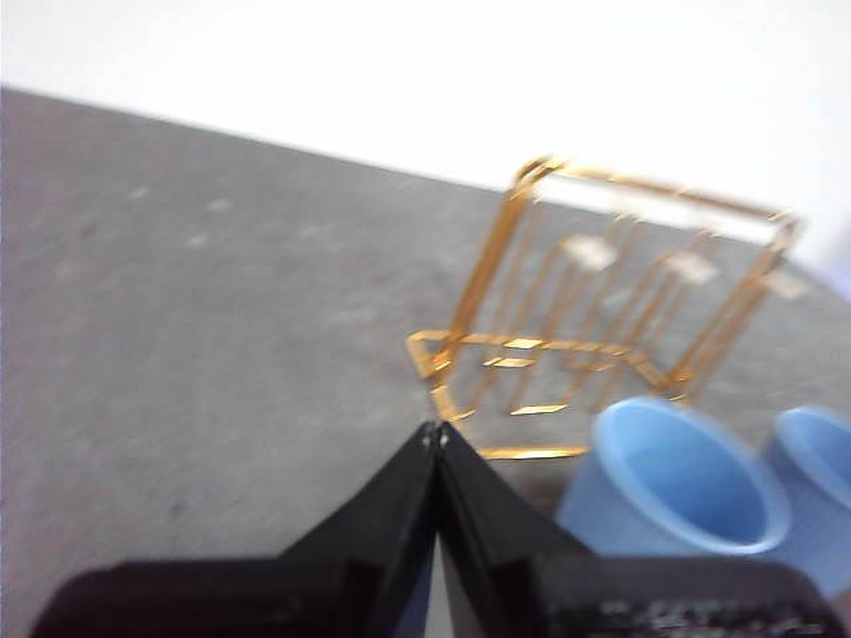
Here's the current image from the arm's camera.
lateral gap to the pale blue ribbed plastic cup at pixel (819,534) (inches) = right by 8
